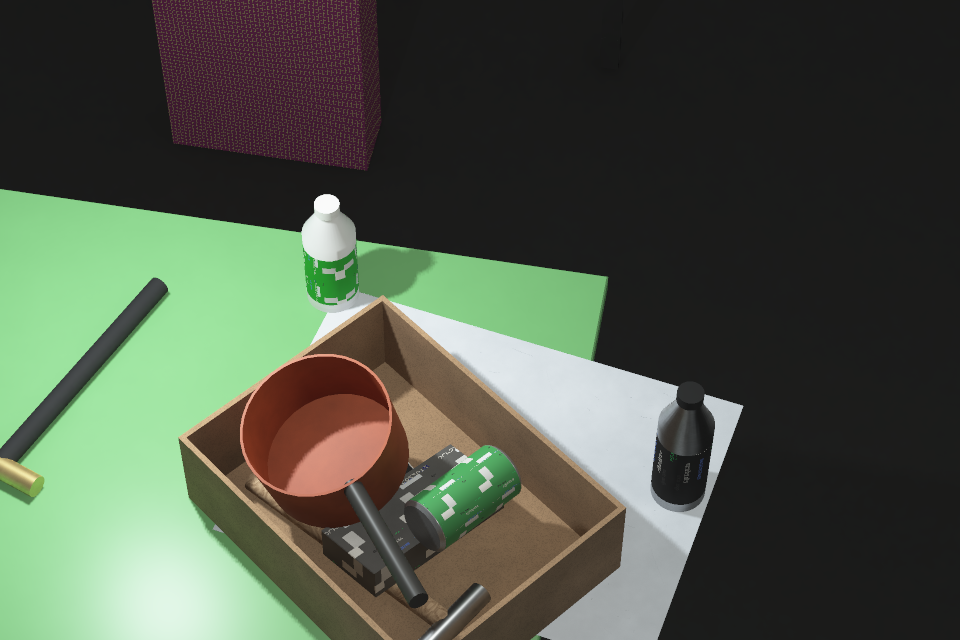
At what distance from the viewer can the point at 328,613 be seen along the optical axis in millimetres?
2377

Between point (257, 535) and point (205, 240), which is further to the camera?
point (205, 240)

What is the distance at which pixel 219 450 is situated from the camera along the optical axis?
2507 millimetres

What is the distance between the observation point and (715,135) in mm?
4082

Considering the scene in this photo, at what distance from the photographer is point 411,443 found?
101.58 inches

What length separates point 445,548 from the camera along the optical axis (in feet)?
7.825

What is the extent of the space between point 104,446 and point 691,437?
68.9 cm

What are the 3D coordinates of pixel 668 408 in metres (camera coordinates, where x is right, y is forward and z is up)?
(0.208, 2.432, -0.097)

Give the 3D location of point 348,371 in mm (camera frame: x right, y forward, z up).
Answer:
(-146, 2447, -57)

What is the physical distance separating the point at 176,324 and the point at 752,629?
118.6 cm

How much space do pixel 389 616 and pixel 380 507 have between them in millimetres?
121

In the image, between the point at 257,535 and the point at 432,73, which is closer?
the point at 257,535

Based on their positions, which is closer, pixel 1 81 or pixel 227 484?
pixel 227 484

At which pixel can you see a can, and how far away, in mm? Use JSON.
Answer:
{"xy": [462, 498], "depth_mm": 2381}

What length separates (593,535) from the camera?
7.770ft

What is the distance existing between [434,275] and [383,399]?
32.4 centimetres

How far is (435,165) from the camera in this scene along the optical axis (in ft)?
13.228

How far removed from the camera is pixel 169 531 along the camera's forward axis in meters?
2.507
